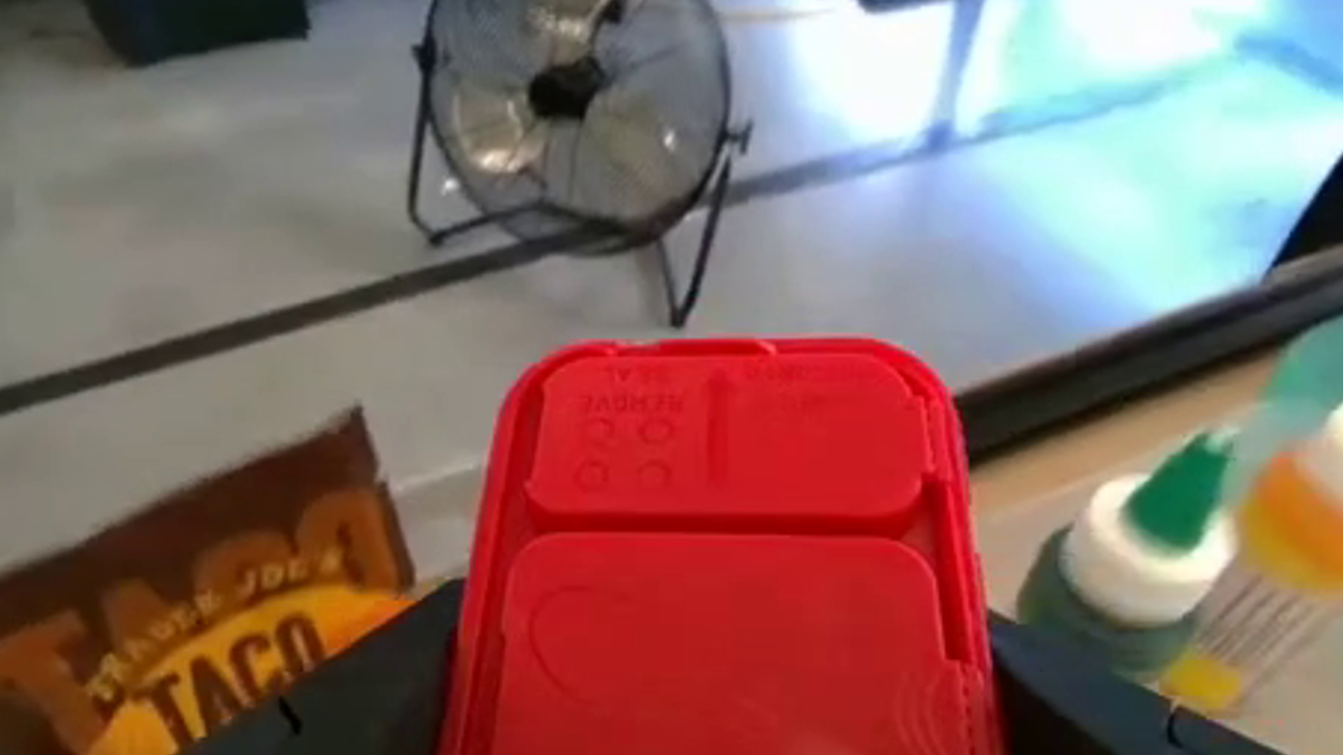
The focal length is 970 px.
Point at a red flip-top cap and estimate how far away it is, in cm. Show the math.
Position in the image: (723, 625)
Opposite edges: (456, 659), (987, 659)
Span in the image = 987 - 456 = 531 px
Physical span ~ 4.7 cm
Depth = focal length * physical span / span in the image = 970 * 4.7 / 531 = 8.6 cm
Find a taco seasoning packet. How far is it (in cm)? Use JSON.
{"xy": [188, 667], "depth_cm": 17.4}
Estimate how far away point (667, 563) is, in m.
0.087
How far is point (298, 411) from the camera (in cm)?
151.1
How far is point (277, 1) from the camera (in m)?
2.333
